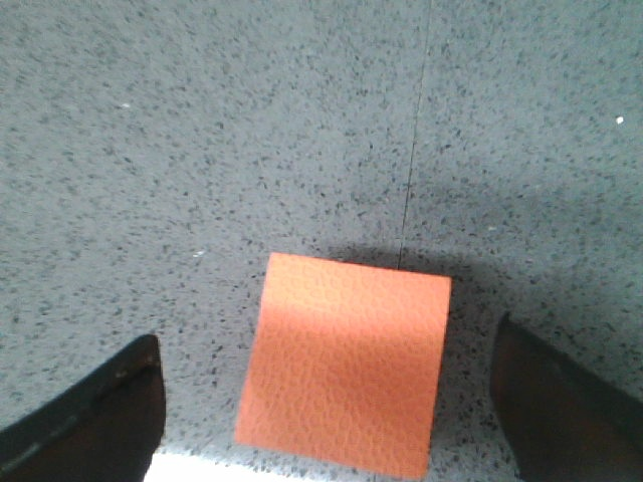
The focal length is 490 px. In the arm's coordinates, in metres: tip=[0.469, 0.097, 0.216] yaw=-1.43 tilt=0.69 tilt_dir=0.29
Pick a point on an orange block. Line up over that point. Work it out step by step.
Orange block: pixel (340, 389)
Where the gripper would land: (346, 372)
Error right in the picture ≈ -0.002 m
Error up in the picture ≈ -0.005 m
Picture right, in the arm's axes = (cos(yaw), sin(yaw)) = (cos(-1.43), sin(-1.43)) = (0.140, -0.990)
Picture up, in the arm's axes = (-sin(yaw), cos(yaw)) = (0.990, 0.140)
Move = error right * picture right + error up * picture up = -0.002 * (0.140, -0.990) + (-0.005) * (0.990, 0.140) = (-0.005, 0.001) m
Target = tip + move = (0.469, 0.097) + (-0.005, 0.001) = (0.464, 0.098) m
Length of the move = sqrt((-0.005)^2 + 0.001^2) = 0.005 m
Already lined up (within 0.02 m)? 0.005 < 0.02, so yes
